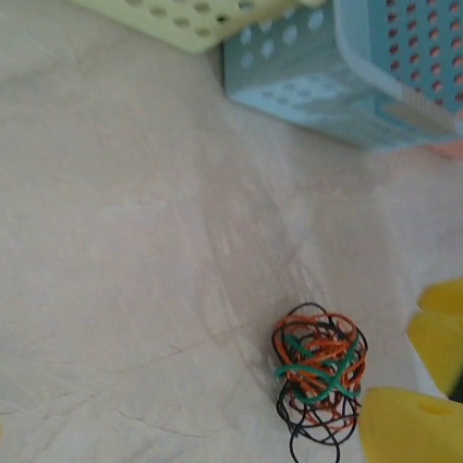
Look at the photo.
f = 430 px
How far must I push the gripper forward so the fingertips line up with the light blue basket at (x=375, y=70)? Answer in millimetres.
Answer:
163 mm.
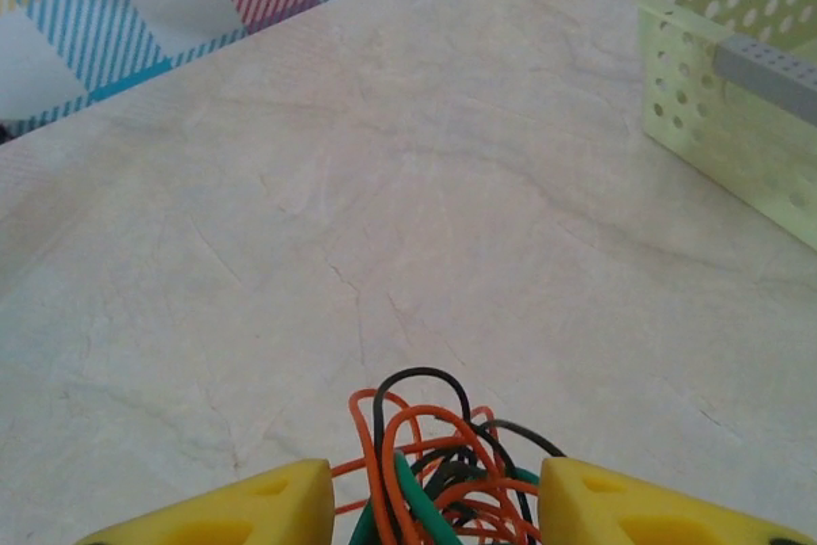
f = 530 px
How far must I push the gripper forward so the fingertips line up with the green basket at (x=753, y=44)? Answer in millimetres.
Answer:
158 mm.
